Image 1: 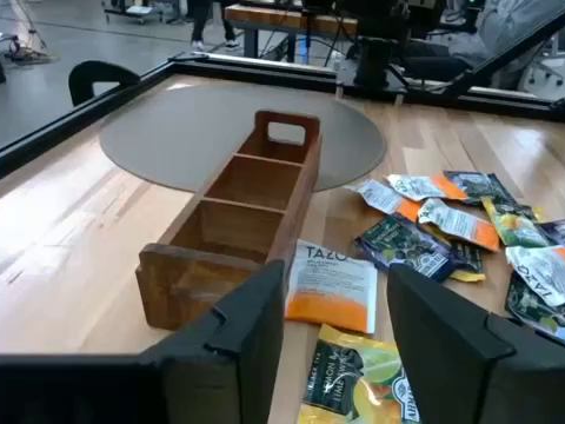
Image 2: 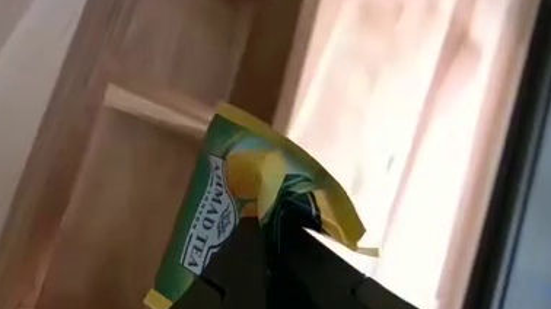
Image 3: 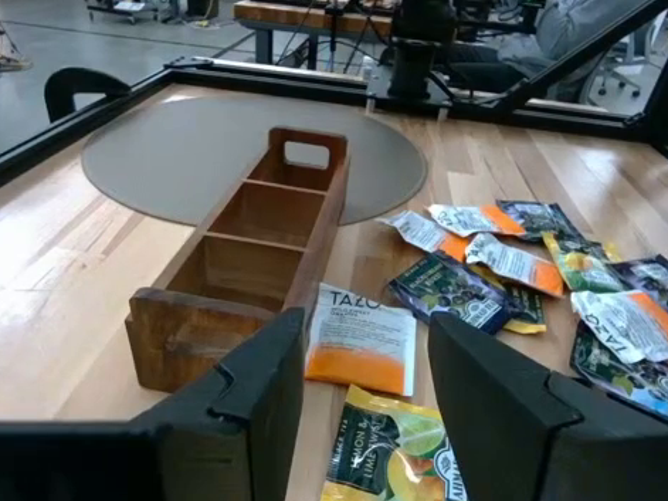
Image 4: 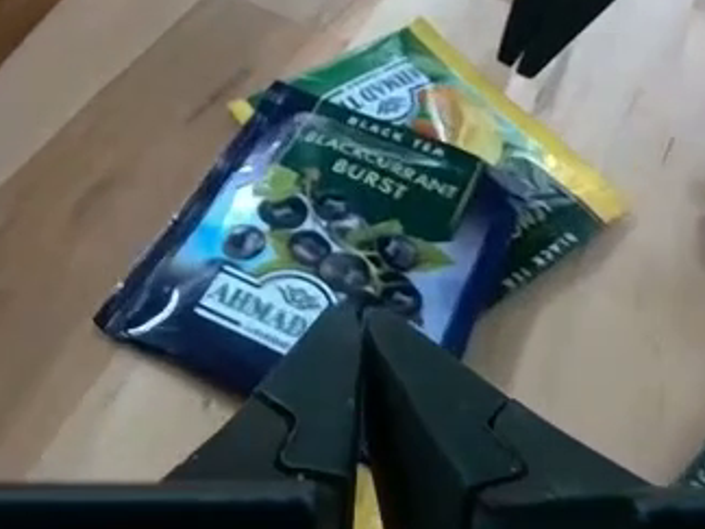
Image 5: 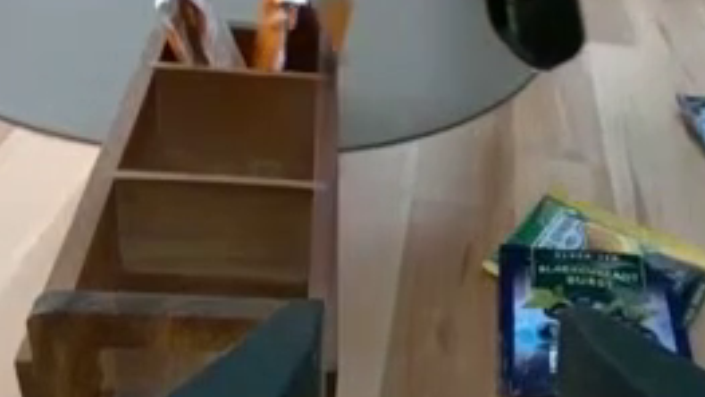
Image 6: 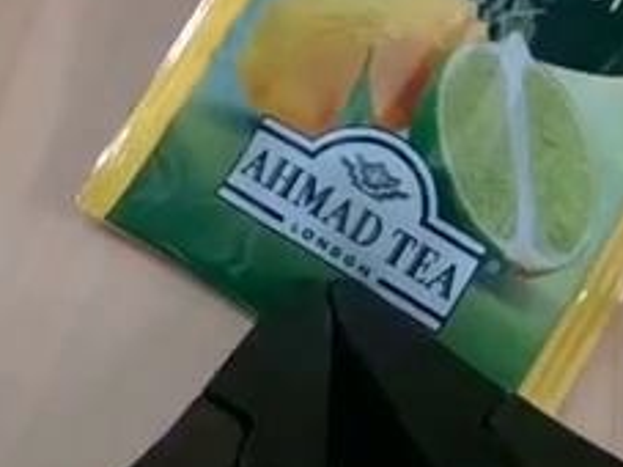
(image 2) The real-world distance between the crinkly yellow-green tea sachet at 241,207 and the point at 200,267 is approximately 0.020 metres.
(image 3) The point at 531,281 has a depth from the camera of 0.353 metres.
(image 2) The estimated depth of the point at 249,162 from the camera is 0.113 metres.
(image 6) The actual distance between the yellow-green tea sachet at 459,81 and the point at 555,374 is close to 0.041 metres.
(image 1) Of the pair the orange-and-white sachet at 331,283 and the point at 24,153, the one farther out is the point at 24,153.
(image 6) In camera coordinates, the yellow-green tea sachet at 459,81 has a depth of 0.123 metres.
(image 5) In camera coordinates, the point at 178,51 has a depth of 0.366 metres.
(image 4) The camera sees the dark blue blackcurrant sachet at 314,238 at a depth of 0.147 metres.
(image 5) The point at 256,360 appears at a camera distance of 0.085 metres.
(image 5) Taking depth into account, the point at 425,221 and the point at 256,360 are 0.289 metres apart.
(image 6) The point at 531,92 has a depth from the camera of 0.123 metres.
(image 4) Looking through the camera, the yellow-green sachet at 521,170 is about 0.172 metres away.
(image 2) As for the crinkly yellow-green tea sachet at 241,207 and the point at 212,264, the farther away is the crinkly yellow-green tea sachet at 241,207.
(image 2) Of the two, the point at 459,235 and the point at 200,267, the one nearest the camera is the point at 200,267.
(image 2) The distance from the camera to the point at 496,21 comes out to 0.382 metres.
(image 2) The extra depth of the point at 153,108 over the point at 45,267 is 0.026 metres.
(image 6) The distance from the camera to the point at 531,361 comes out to 0.118 metres.
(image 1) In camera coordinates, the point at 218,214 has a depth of 0.298 metres.
